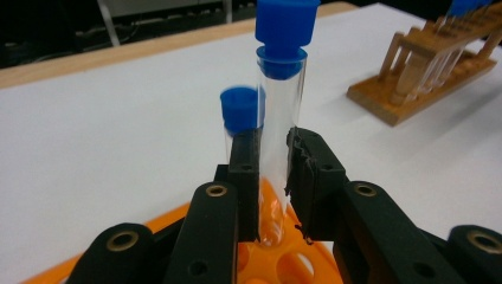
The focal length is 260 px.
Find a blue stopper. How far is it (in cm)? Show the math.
Position in the image: (239, 97)
Edge pixels: (239, 86), (239, 131)
Apparent size = 131 - 86 = 45 px
Physical size ~ 1.7 cm
Depth = focal length * physical size / apparent size = 260 * 1.7 / 45 = 9.8 cm
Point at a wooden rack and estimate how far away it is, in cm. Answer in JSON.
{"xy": [429, 66], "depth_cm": 25.6}
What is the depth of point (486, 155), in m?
0.251
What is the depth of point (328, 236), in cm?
8.3
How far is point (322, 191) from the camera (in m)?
0.074
